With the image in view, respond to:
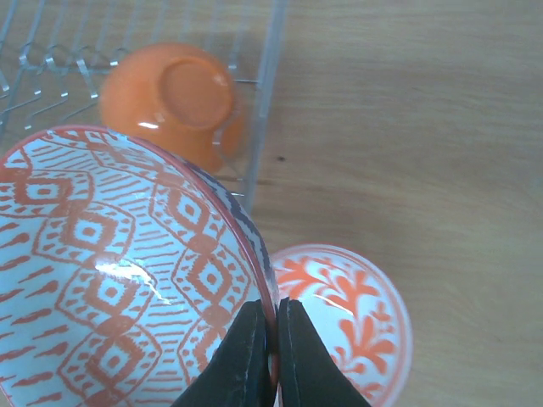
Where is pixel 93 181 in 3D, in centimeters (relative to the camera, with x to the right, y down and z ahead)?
(-6.8, -0.7, 12.9)

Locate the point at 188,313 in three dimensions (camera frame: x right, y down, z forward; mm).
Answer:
(-34, 48, 141)

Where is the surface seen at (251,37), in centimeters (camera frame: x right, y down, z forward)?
(-1.9, -17.4, 35.3)

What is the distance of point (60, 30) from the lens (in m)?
0.39

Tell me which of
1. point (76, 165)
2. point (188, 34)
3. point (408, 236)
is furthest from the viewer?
point (188, 34)

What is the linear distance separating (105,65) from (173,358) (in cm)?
35.3

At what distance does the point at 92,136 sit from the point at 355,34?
31.0 cm

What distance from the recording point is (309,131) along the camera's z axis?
32.3cm

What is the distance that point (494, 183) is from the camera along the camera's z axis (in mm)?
288

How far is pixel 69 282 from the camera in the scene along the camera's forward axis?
0.14m

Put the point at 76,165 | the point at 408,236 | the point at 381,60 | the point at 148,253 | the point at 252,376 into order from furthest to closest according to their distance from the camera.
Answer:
the point at 381,60 → the point at 408,236 → the point at 148,253 → the point at 76,165 → the point at 252,376

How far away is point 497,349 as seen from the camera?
26.3 centimetres

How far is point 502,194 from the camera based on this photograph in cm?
28.6

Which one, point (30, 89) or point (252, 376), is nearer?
point (252, 376)

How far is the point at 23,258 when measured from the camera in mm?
130

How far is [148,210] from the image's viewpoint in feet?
0.45

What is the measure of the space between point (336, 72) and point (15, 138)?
1.180ft

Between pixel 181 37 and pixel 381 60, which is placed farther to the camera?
pixel 181 37

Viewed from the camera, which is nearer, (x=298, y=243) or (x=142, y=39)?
(x=298, y=243)

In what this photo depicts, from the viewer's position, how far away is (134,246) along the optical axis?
143 mm

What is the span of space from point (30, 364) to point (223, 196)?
10.3 cm

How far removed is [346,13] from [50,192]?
0.33 m

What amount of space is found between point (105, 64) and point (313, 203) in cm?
28.2
